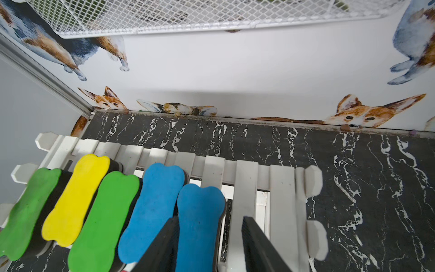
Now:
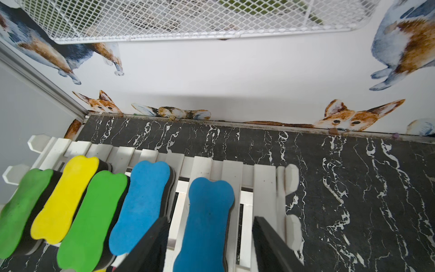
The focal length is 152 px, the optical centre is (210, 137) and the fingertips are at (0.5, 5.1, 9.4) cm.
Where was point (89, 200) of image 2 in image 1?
[100, 202]
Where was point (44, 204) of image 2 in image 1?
[55, 204]
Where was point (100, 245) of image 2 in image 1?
[111, 250]
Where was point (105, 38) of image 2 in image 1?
[111, 31]
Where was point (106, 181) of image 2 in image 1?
[117, 182]
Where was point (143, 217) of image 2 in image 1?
[154, 225]
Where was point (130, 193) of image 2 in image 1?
[142, 197]
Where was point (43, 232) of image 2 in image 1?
[54, 234]
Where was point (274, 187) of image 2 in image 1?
[293, 189]
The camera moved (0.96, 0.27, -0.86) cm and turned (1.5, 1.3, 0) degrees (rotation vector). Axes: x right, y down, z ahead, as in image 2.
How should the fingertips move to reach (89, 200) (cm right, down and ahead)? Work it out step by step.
Same point in image 1: (100, 202)
Lens distortion: small
With the camera's turn undone = (100, 202) rotated by (-1.5, -1.3, 0) degrees = (93, 208)
Disparity in y = 208 - 200 = 8 px, too small to triangulate
Depth: about 13.5 cm
Right of the camera: about -10.8 cm
Down from the camera: about 5.2 cm
Offset = (right, down, depth) - fingertips = (-10.8, 5.2, 13.5) - (0.5, 5.1, 9.4) = (-11.3, 0.1, 4.1) cm
Between the fingers? no
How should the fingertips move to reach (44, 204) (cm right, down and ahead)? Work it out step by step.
Same point in image 1: (55, 204)
Lens distortion: small
With the camera's turn undone = (55, 204) rotated by (-1.5, -1.3, 0) degrees = (46, 211)
Disparity in y = 211 - 204 = 7 px, too small to triangulate
Depth: about 14.6 cm
Right of the camera: about -16.0 cm
Down from the camera: about 5.9 cm
Offset = (right, down, depth) - fingertips = (-16.0, 5.9, 14.6) - (0.5, 5.1, 9.4) = (-16.5, 0.8, 5.2) cm
Between the fingers? no
